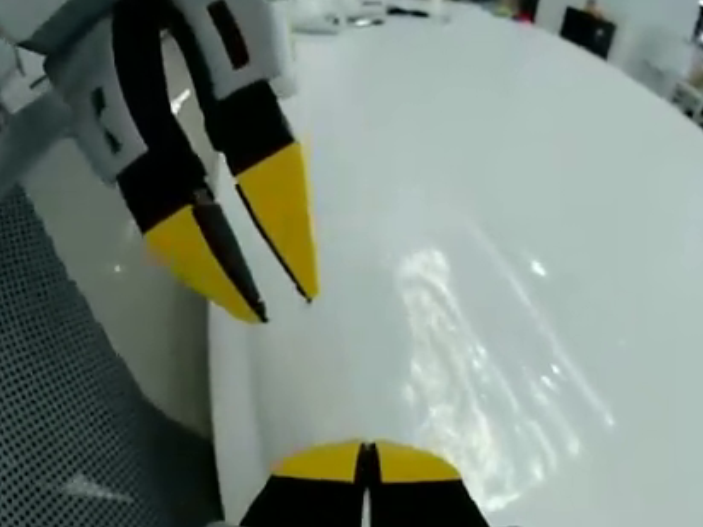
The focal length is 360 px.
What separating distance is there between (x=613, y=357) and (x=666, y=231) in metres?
0.213

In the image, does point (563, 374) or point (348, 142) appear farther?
point (348, 142)

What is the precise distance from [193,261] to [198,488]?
119mm

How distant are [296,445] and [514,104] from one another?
1.646 feet

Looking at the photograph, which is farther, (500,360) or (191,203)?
(500,360)

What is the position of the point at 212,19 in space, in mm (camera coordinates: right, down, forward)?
(-48, -82, 94)

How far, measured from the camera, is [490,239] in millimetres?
260

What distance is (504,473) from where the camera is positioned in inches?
5.90

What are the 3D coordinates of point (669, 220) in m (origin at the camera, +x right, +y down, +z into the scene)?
(0.365, -0.049, 0.292)

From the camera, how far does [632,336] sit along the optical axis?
200 mm

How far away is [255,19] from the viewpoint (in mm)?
97

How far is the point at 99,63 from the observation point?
0.292 ft

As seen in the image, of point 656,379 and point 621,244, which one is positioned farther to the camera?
point 621,244

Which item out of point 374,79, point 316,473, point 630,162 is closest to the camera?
point 316,473

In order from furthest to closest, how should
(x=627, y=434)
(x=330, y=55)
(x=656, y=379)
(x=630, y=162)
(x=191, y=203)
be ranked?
(x=330, y=55), (x=630, y=162), (x=656, y=379), (x=627, y=434), (x=191, y=203)

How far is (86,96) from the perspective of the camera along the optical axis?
92 mm

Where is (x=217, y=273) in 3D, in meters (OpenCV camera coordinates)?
(-0.053, 0.004, 0.136)

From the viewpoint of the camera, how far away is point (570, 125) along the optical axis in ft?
1.386

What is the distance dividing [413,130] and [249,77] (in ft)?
0.960

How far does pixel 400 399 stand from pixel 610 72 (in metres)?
1.141

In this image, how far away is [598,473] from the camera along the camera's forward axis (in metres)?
0.142

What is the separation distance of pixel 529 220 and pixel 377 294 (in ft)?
0.505

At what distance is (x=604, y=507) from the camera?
0.416 feet
